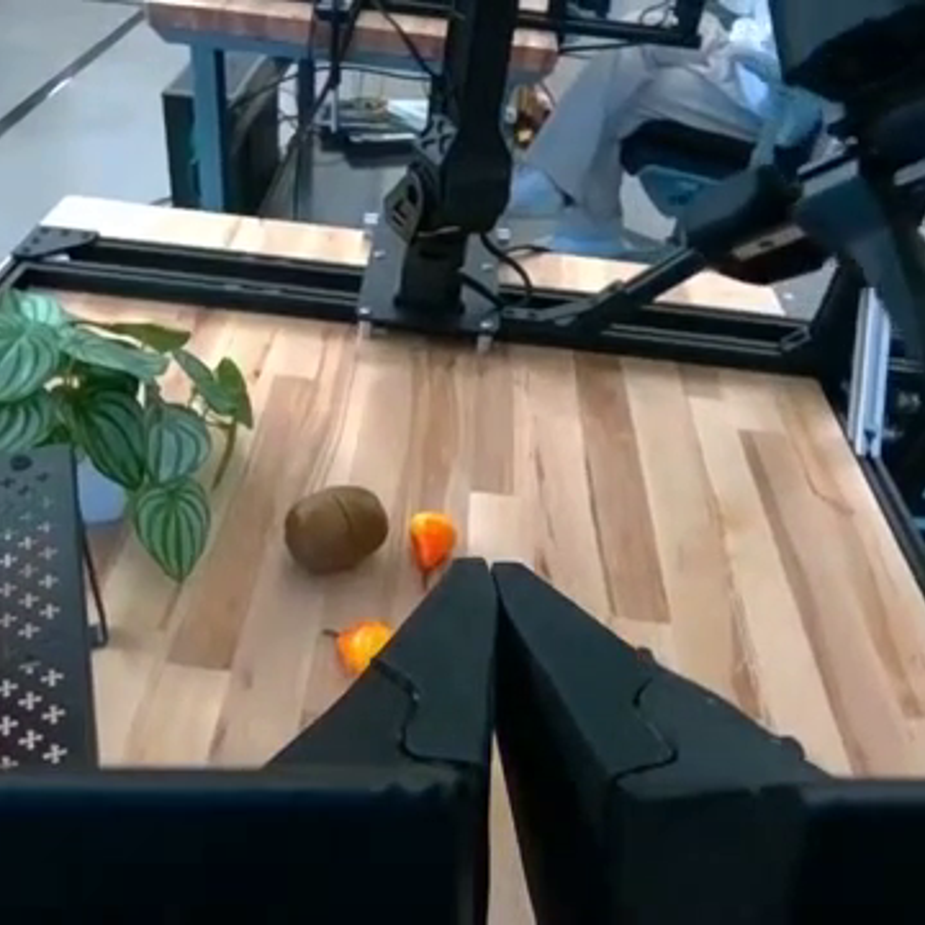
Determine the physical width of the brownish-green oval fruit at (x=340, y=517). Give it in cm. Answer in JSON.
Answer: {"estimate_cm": 6.5}
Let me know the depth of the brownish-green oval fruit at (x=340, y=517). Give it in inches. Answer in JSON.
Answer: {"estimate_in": 20.4}
